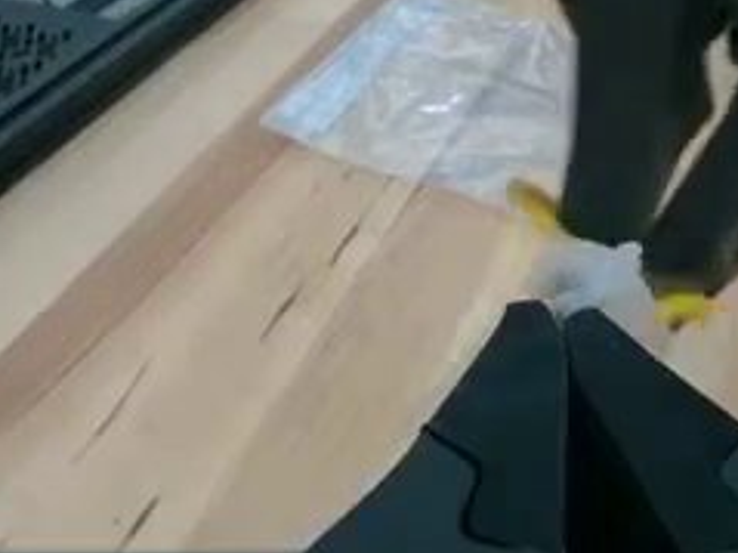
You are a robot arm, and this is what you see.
Measured from the camera, is the surface at column 656, row 223 farther than the surface at column 495, row 146? Answer yes or no.
no
Along the viewing direction, how far away is the surface at column 32, row 332, in m?
0.339
Where along the depth axis is the surface at column 486, row 149, counting from the camera, in m?
0.422
The surface at column 436, row 261 is how far from the camera, in m?
0.371
Depth estimate for the surface at column 223, row 88, please. Measure in m.
0.452
